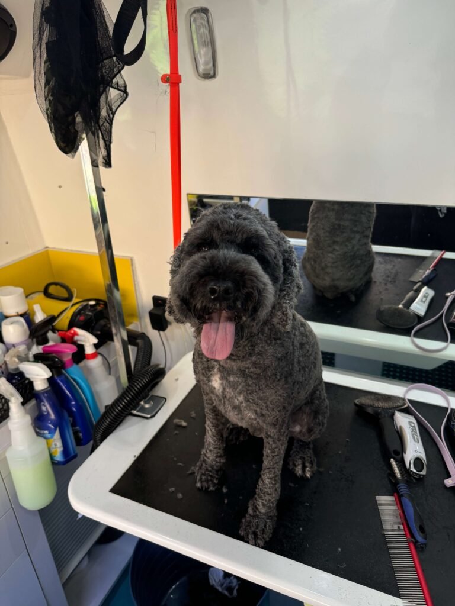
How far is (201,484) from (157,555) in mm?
624

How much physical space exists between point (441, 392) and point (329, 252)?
536 millimetres

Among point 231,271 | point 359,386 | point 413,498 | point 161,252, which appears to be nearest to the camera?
point 231,271

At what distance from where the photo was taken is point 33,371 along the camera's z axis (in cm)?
106

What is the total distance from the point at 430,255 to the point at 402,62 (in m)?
0.55

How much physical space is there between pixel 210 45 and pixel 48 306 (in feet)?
3.55

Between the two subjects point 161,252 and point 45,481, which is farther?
point 161,252

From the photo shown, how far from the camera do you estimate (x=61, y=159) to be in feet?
4.76

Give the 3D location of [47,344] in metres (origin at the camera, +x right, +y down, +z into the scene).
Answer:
(-0.57, 0.13, 1.25)

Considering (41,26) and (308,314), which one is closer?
(41,26)

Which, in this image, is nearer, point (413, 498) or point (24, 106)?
point (413, 498)

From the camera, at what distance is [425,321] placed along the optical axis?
4.19ft

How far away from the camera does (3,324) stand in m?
1.20

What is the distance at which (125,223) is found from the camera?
1465 mm

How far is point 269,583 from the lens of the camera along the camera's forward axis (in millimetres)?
729

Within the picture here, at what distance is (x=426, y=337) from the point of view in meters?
1.24

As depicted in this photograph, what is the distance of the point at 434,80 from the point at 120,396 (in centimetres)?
112

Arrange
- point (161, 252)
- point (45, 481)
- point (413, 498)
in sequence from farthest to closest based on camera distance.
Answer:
point (161, 252)
point (45, 481)
point (413, 498)

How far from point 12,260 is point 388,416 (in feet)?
4.68

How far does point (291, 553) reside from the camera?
78 cm

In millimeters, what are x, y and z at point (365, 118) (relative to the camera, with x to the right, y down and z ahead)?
(356, -475, 1021)

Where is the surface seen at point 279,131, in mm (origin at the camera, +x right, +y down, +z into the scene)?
(145, -479, 1108)

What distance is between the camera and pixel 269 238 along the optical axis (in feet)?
2.53
